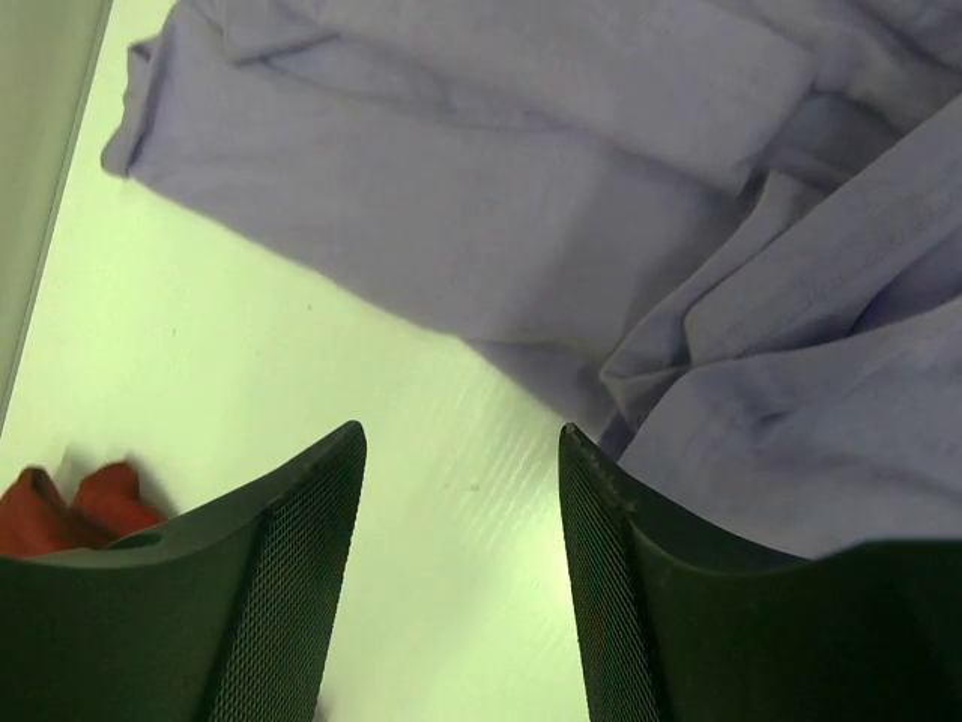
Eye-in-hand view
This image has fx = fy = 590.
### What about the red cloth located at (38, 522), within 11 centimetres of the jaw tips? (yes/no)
no

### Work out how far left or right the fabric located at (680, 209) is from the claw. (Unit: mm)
Probably 73 millimetres right.

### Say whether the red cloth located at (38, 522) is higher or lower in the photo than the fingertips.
The red cloth located at (38, 522) is lower in the photo.

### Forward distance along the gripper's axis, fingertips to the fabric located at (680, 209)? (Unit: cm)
Close to 8.7 centimetres.

